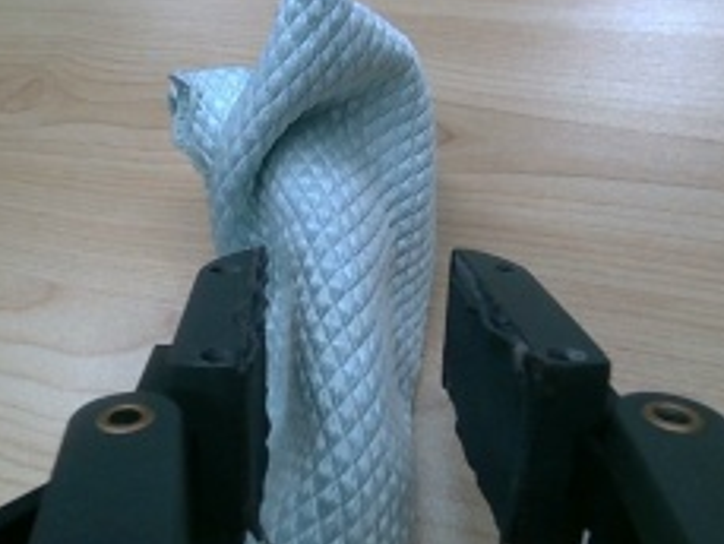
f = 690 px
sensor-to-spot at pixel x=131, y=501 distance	2.2 inches.
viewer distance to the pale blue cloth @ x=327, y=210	3.8 inches.
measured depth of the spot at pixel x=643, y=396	3.0 inches.
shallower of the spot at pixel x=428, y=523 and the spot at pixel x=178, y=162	The spot at pixel x=428, y=523.
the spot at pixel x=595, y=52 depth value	6.8 inches.
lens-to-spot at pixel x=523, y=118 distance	6.5 inches.
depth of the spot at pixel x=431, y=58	7.1 inches.
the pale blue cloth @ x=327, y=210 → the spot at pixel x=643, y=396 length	1.8 inches.
